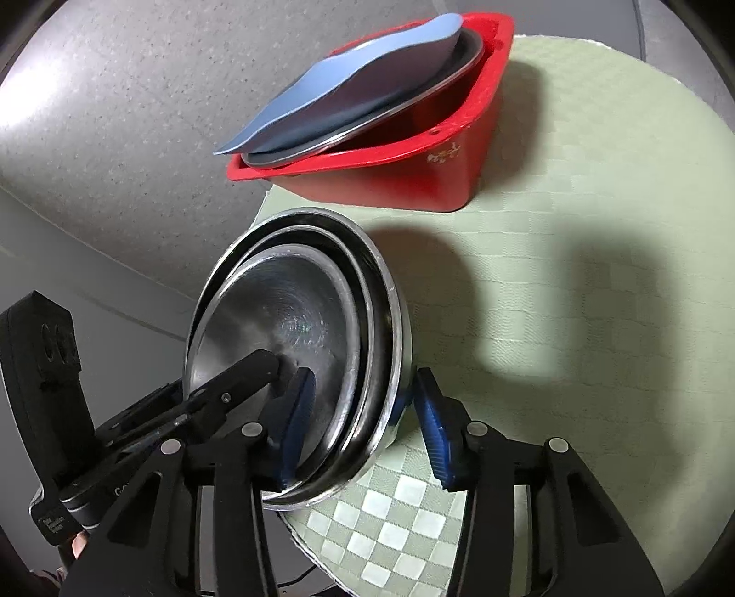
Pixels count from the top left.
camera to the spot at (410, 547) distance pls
10.2 cm.
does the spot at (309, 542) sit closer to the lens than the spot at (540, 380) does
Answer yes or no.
No.
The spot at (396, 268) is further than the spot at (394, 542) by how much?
6.0 cm.
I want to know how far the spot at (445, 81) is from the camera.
10.1 cm.
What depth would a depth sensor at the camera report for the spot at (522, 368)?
11.0 cm.
